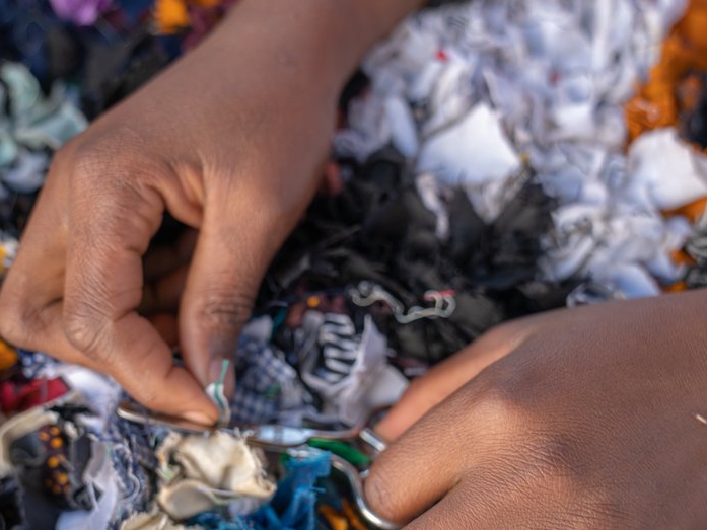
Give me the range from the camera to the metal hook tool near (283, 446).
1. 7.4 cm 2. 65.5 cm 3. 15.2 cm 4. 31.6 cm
4
